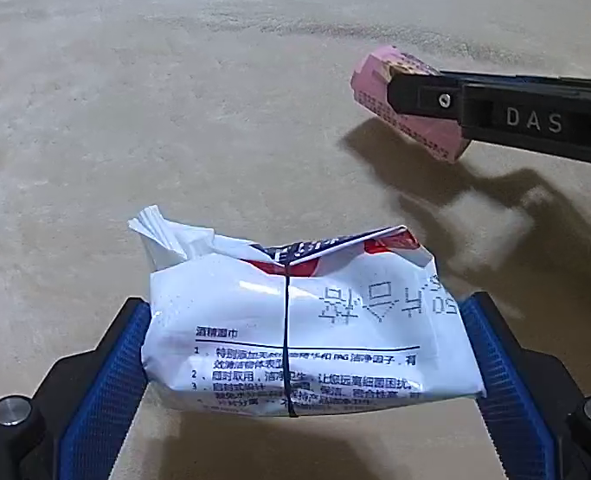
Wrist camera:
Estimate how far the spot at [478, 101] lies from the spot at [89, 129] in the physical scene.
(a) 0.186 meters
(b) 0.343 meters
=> (a)
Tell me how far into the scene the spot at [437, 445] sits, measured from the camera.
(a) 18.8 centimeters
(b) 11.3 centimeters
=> (a)
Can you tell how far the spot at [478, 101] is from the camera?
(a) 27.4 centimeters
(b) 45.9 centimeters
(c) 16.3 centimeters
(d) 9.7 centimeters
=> (c)
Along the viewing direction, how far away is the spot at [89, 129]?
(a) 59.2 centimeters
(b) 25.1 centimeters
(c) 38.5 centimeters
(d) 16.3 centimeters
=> (b)
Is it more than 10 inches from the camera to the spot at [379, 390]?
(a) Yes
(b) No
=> (b)
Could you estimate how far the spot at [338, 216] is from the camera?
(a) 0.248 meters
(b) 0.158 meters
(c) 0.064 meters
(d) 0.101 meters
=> (a)
